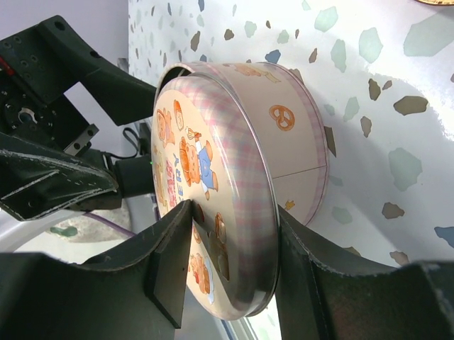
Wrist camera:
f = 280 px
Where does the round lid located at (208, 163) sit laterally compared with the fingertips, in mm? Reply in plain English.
Centering the tool tip on the round lid located at (208, 163) calls for a sideways translation of 9 mm to the left.

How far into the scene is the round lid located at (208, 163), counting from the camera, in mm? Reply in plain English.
The scene depth at the round lid located at (208, 163) is 121 mm.

